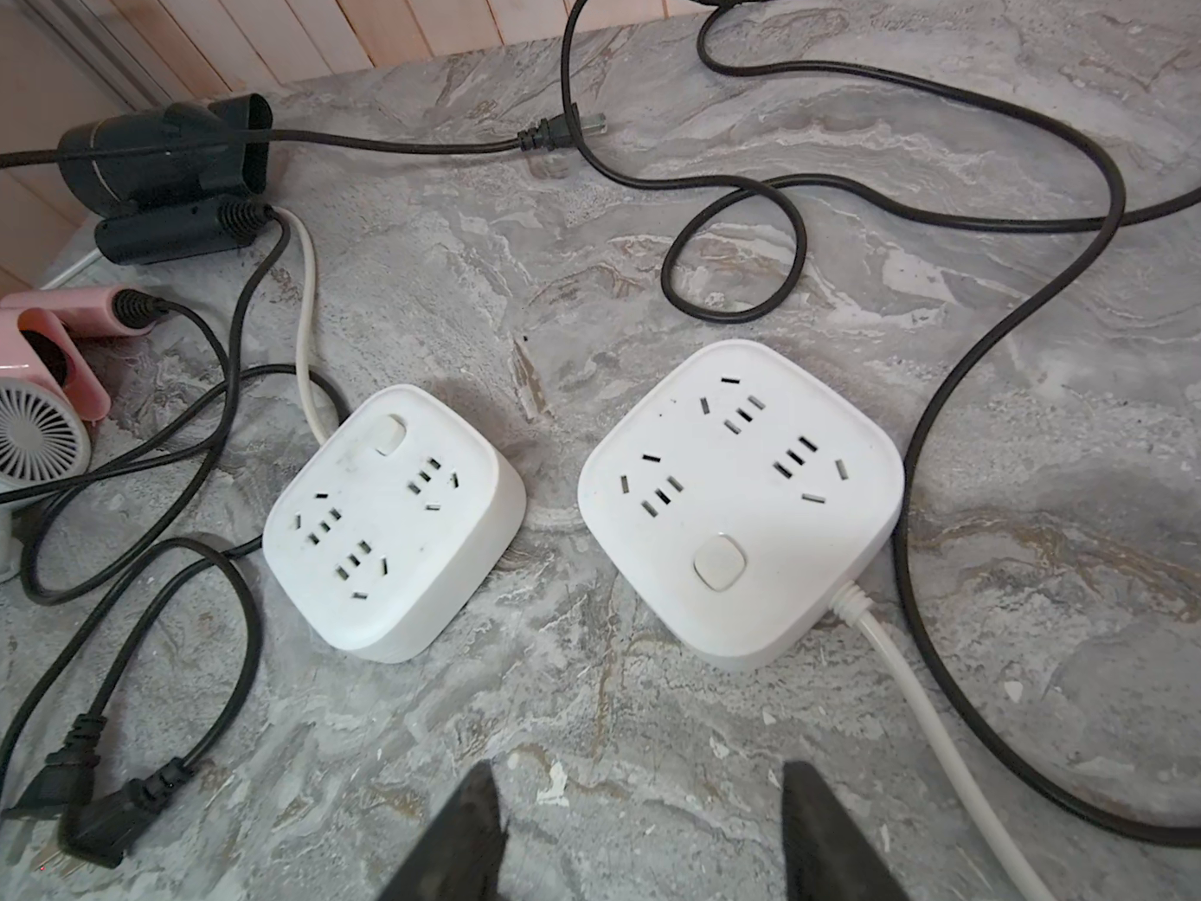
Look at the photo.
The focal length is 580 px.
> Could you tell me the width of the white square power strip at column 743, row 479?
For the white square power strip at column 743, row 479, the width is 10.0cm.
